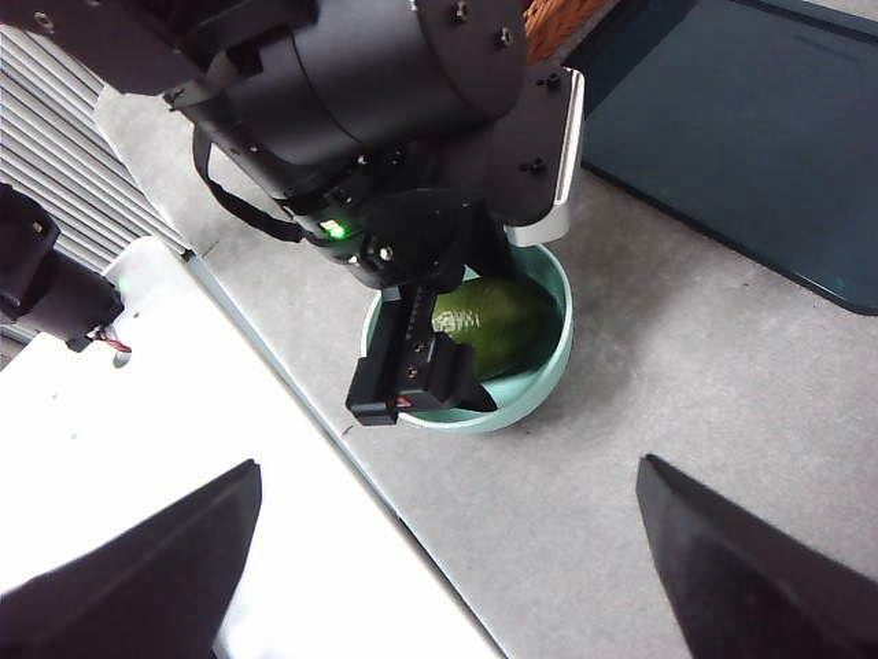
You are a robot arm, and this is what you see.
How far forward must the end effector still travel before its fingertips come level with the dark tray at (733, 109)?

29.6 cm more.

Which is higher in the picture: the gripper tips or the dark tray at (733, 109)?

The dark tray at (733, 109) is higher in the picture.

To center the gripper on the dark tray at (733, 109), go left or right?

I'm going with right.

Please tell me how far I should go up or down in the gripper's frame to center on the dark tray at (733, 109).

The gripper should go 5.9 cm up.

